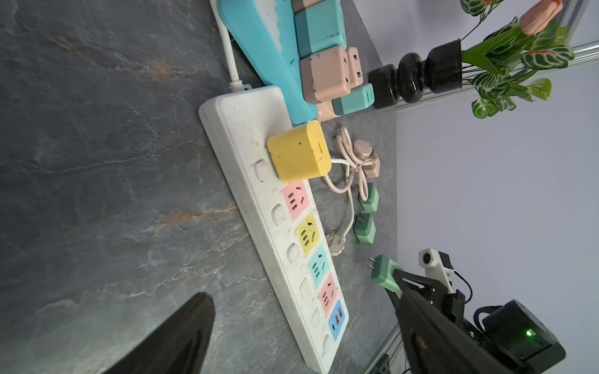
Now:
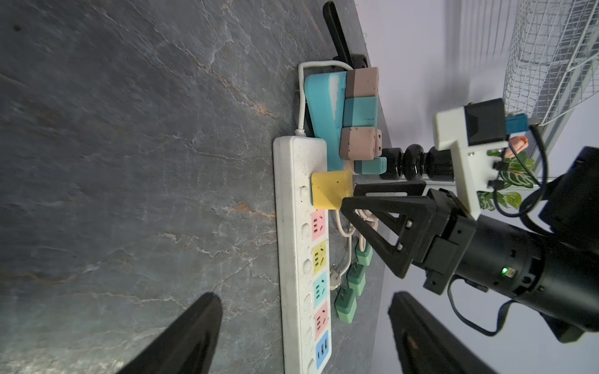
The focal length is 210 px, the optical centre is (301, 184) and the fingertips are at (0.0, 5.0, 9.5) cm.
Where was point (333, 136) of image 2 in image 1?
[287, 76]
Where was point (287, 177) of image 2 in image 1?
[230, 157]
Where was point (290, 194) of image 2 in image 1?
[241, 178]
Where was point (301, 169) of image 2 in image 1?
[247, 138]
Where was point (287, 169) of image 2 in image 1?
[226, 146]
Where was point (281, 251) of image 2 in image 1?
[257, 245]
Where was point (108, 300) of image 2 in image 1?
out of view
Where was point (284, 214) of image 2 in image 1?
[244, 203]
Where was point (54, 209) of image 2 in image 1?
out of view
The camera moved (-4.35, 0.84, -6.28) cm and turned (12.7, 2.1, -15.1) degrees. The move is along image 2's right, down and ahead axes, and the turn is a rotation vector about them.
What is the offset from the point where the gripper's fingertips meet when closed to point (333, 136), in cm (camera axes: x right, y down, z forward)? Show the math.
In image 1: (287, 76)
Lens distortion: small
With the camera's turn undone = (287, 76) rotated by (-12.7, -2.1, 15.1) degrees = (301, 128)
Parallax in x = 301 - 333 = -32 px
Pixels from centre = 301 - 301 = 0 px
Depth = (focal length * move right - pixels from centre * move ahead) / parallax = (210 * (-4.35) - 0 * (-6.28)) / (-32) = (-913.5 - 0) / (-32) = -913.5 / (-32) = 28.5 cm
Right of the camera ~ 4.3 cm
Down from the camera ~ -6.1 cm
Offset = (right, down, depth) - fingertips = (4.3, -6.1, 28.5) - (0.0, 5.0, 9.5) = (4.3, -11.1, 19.0) cm
Would closing now pinch that exact spot? no
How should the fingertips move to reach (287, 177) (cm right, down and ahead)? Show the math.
In image 1: (230, 157)
Lens distortion: small
With the camera's turn undone = (230, 157) rotated by (-12.7, -2.1, 15.1) degrees = (226, 185)
Parallax in x = 226 - 287 = -61 px
Pixels from centre = 226 - 301 = -75 px
Depth = (focal length * move right - pixels from centre * move ahead) / parallax = (210 * (-4.35) - (-75) * (-6.28)) / (-61) = (-913.5 - 471) / (-61) = -1384.5 / (-61) = 22.7 cm
Right of the camera = (x - centre x) * depth / focal length = (287 - 301) * 22.7 / 210 = -1.5 cm
Down from the camera = (y - centre y) * depth / focal length = (177 - 184) * 22.7 / 210 = -0.8 cm
Offset = (right, down, depth) - fingertips = (-1.5, -0.8, 22.7) - (0.0, 5.0, 9.5) = (-1.5, -5.8, 13.2) cm
Would closing now pinch that exact spot? no
